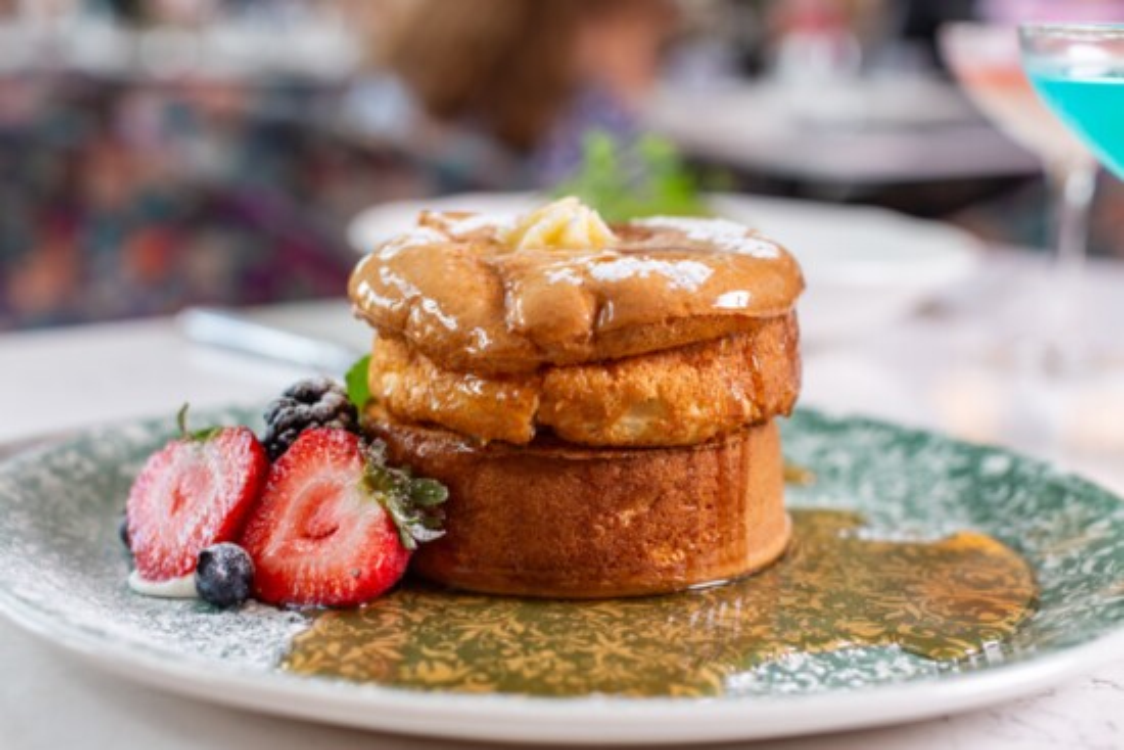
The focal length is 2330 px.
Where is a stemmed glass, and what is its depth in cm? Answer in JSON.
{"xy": [1063, 174], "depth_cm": 91.2}
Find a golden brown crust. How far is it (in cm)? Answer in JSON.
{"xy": [567, 293], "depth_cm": 56.3}
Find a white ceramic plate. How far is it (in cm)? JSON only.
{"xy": [820, 238], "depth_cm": 95.2}
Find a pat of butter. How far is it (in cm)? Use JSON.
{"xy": [560, 227], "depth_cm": 60.0}
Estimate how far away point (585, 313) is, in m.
0.564
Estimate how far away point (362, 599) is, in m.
0.569
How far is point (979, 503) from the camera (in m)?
0.655
